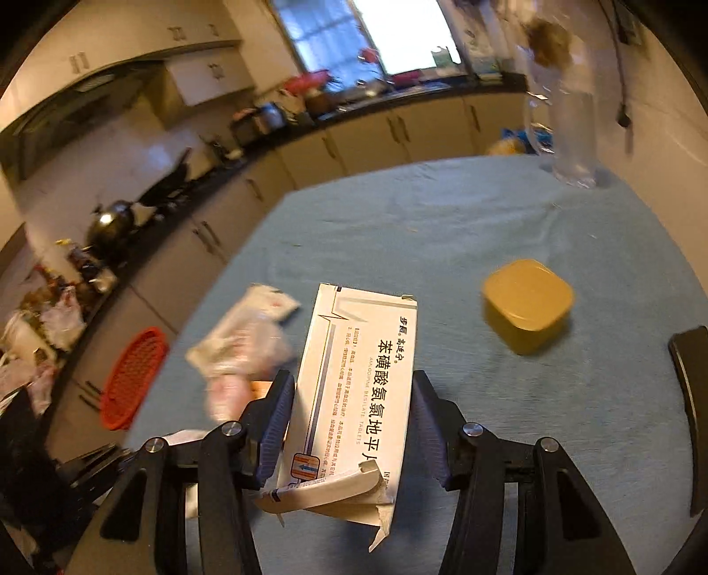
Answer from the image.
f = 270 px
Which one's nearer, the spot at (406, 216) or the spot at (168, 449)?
the spot at (168, 449)
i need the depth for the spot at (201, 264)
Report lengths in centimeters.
roughly 100.0 centimetres
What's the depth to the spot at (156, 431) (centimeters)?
roughly 24.2 centimetres
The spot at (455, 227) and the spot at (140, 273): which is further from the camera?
the spot at (140, 273)
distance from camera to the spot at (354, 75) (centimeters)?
roughly 138.3 centimetres
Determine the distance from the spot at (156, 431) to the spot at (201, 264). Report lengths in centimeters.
roughly 90.8 centimetres
